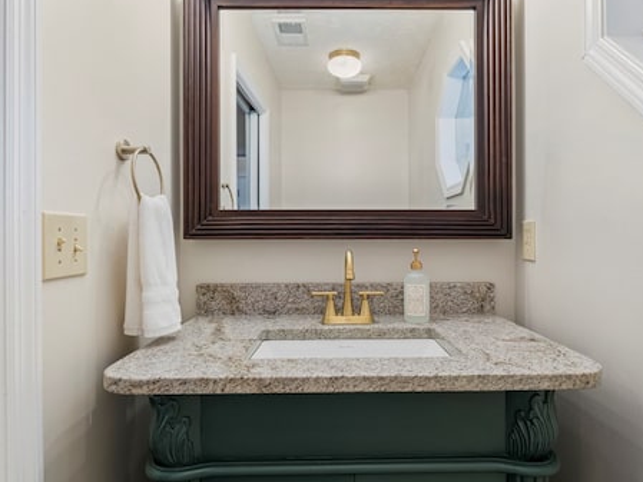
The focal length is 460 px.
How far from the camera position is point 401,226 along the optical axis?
137 cm

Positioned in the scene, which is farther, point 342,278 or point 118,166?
point 342,278

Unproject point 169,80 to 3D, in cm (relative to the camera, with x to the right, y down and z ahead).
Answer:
(-45, -48, 139)

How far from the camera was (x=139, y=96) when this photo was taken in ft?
3.93

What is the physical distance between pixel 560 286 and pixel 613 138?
0.39 m

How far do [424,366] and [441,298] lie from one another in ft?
1.92

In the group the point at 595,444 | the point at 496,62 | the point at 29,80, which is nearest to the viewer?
the point at 29,80

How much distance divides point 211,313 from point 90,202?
0.55 m

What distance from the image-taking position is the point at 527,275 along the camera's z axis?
1319 mm

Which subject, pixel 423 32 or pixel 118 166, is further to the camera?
pixel 423 32

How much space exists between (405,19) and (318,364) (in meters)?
1.08

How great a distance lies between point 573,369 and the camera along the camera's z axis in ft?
2.61

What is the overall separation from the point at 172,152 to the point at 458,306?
0.98 metres

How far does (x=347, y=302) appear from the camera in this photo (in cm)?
131

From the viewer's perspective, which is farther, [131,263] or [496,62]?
[496,62]

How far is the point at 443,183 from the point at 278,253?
549mm

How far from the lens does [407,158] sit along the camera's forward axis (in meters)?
1.39

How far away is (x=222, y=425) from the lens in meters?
0.86

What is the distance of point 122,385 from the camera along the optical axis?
796 millimetres

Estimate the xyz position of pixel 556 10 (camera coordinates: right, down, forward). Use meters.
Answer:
(0.61, -0.59, 1.16)

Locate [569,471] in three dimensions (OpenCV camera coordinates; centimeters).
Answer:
(62, 58, 112)

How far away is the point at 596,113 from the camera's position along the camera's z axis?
0.97m

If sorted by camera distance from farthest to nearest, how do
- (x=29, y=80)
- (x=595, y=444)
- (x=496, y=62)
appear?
(x=496, y=62)
(x=595, y=444)
(x=29, y=80)
